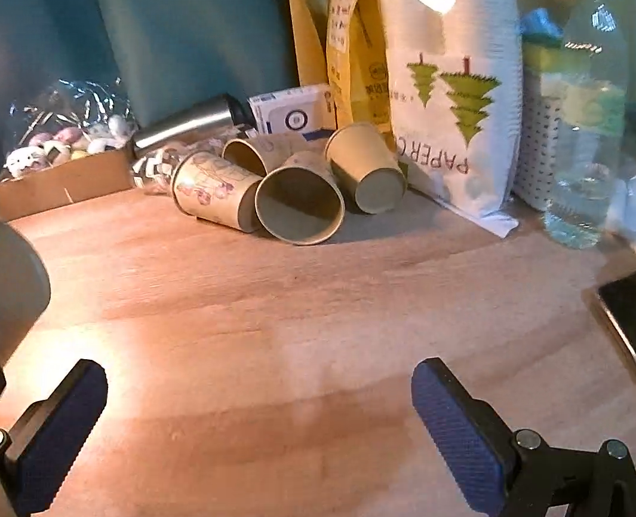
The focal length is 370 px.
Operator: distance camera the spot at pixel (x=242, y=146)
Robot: Somewhere near 376 mm.
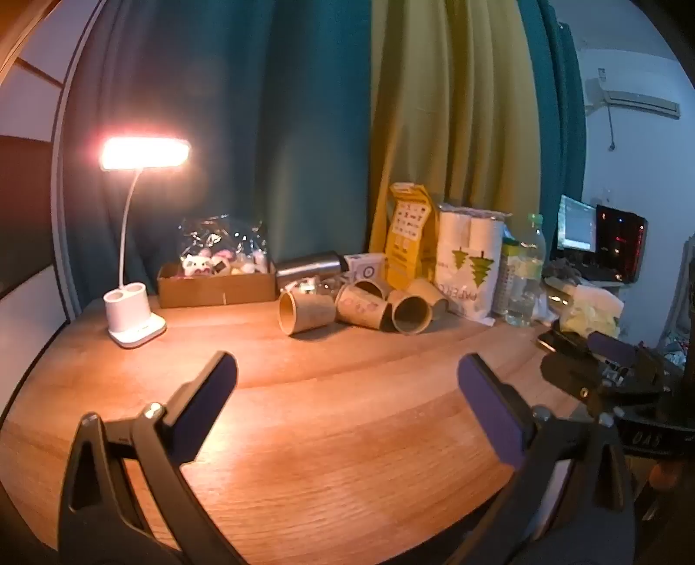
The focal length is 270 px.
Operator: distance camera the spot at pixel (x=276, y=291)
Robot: Somewhere near 575 mm.
